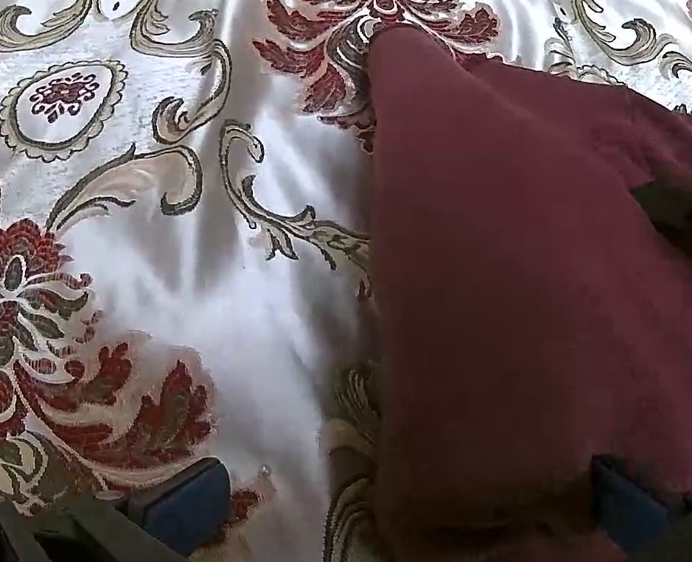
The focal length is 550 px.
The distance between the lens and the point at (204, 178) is 23.3 centimeters.
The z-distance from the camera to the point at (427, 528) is 14.8 centimeters.
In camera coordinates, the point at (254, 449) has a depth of 16.6 centimeters.
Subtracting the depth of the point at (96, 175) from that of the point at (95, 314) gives -3.5 centimeters.
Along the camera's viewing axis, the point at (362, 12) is 30.5 centimeters out.
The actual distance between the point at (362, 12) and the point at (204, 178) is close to 15.3 centimeters.
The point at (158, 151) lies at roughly 23.4 centimeters from the camera.
